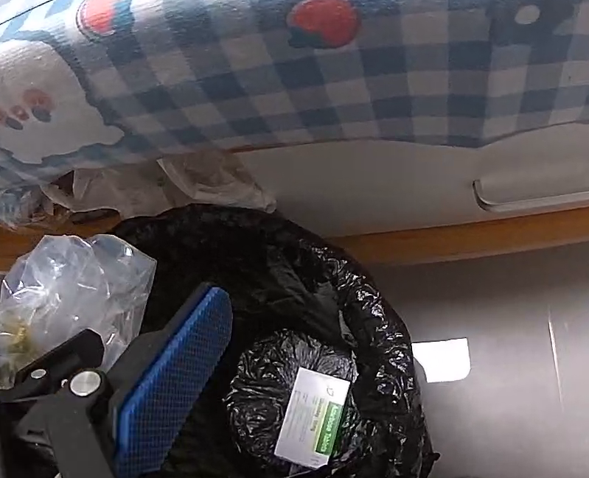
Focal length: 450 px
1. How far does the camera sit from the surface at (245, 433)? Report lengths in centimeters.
51.5 cm
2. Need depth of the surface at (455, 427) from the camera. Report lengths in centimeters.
47.0 cm
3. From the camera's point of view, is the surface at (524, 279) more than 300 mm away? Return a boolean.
True
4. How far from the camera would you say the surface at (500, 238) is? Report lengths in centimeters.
35.7 cm
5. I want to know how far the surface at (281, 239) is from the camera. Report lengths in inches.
12.4 in
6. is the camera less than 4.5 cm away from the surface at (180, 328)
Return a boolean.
False
